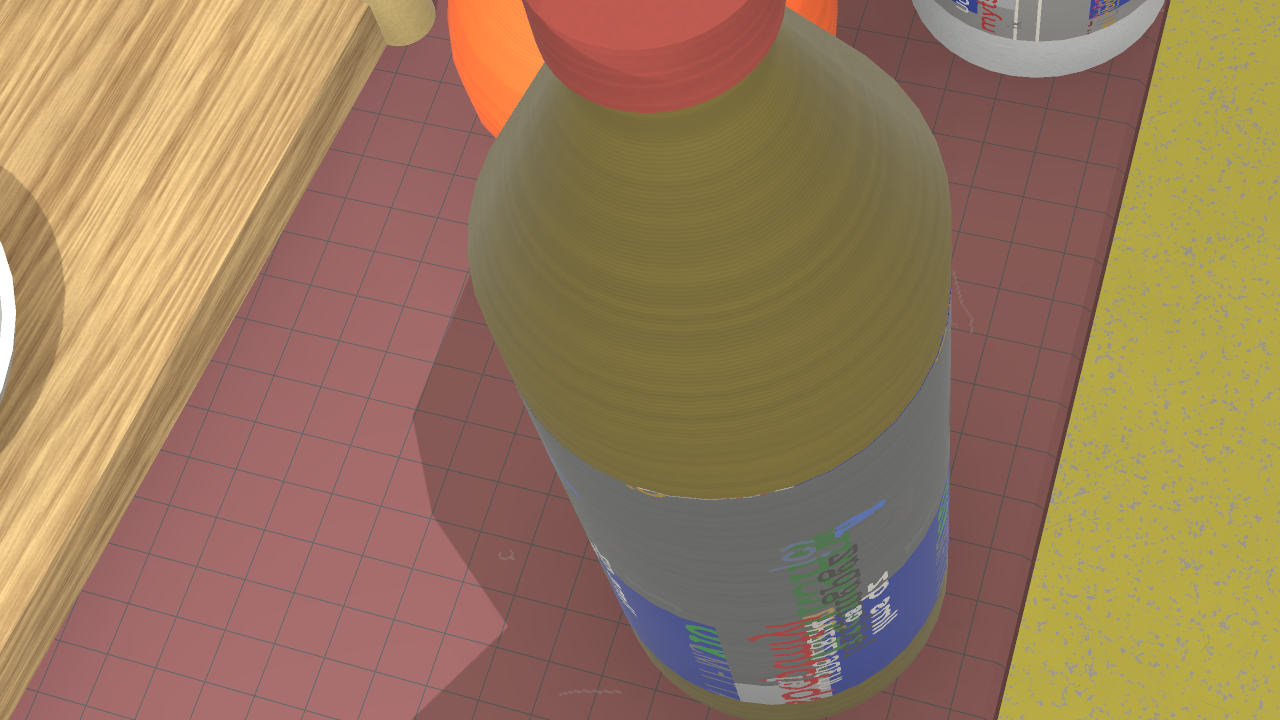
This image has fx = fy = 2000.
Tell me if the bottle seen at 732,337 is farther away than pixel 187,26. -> No.
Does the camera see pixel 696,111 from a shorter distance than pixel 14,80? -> Yes.
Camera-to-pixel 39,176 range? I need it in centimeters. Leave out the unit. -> 46.2
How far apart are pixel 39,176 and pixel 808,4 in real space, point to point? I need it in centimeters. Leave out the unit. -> 18.4
